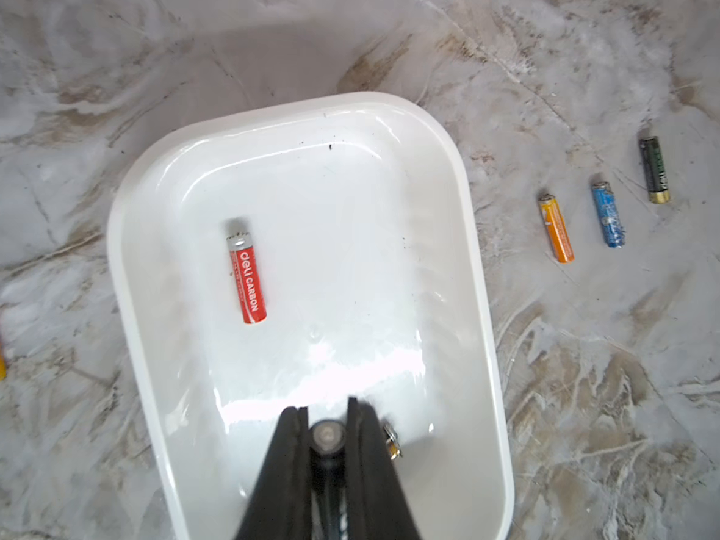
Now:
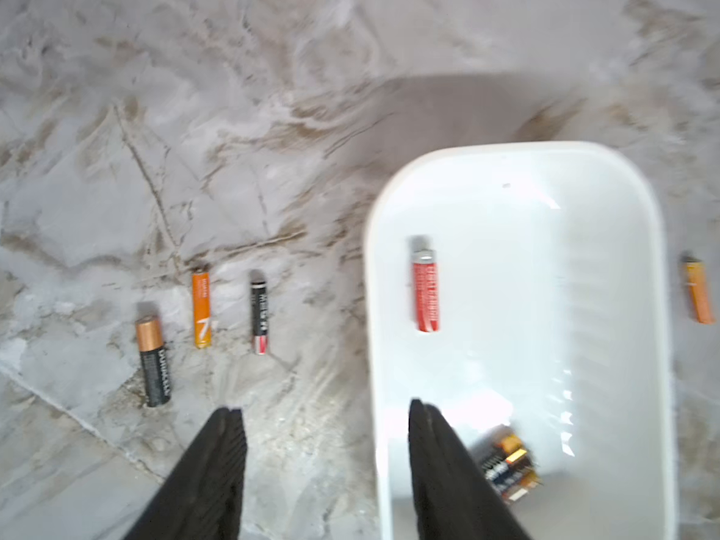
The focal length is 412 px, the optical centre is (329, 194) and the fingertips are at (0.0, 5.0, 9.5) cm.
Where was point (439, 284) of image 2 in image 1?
[259, 269]
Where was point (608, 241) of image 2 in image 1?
[431, 197]
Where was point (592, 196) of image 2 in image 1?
[412, 149]
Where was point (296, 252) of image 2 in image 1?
[94, 259]
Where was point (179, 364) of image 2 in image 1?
out of view
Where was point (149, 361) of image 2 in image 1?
out of view
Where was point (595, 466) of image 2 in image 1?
[454, 427]
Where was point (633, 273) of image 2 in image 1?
[454, 228]
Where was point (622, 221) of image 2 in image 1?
[437, 174]
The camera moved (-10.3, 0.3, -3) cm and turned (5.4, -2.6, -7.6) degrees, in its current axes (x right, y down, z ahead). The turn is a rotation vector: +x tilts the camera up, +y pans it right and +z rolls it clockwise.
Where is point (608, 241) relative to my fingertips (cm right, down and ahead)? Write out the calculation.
Match in image 1: (431, 197)
Lens distortion: small
Corrected for the turn = (431, 197) rotated by (-5.4, 2.6, 7.6) degrees = (448, 251)
Disparity in x = 448 - 608 = -160 px
Pixels from centre = 448 - 329 = 119 px
Depth = (focal length · move right - pixels from centre · move ahead) / disparity = (412 · (-10.3) - 119 · (-3)) / (-160) = (-4243.6 - (-357)) / (-160) = -3886.6 / (-160) = 24.3 cm
Right of the camera ≈ 16.5 cm
Down from the camera ≈ 2.6 cm
From the fingertips = (right, down, depth) - fingertips = (16.5, 2.6, 24.3) - (0.0, 5.0, 9.5) = (16.5, -2.4, 14.8) cm
Between the fingers? no
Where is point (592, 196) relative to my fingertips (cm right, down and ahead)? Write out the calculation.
Match in image 1: (412, 149)
Lens distortion: small
Corrected for the turn = (412, 149) rotated by (-5.4, 2.6, 7.6) degrees = (434, 200)
Disparity in x = 434 - 592 = -158 px
Pixels from centre = 434 - 329 = 105 px
Depth = (focal length · move right - pixels from centre · move ahead) / disparity = (412 · (-10.3) - 105 · (-3)) / (-158) = (-4243.6 - (-315)) / (-158) = -3928.6 / (-158) = 24.9 cm
Right of the camera = (x - centre x) · depth / focal length = (592 - 329) · 24.9 / 412 = 15.9 cm
Down from the camera = (y - centre y) · depth / focal length = (196 - 194) · 24.9 / 412 = 0.1 cm
From the fingertips = (right, down, depth) - fingertips = (15.9, 0.1, 24.9) - (0.0, 5.0, 9.5) = (15.9, -4.9, 15.4) cm
Between the fingers? no
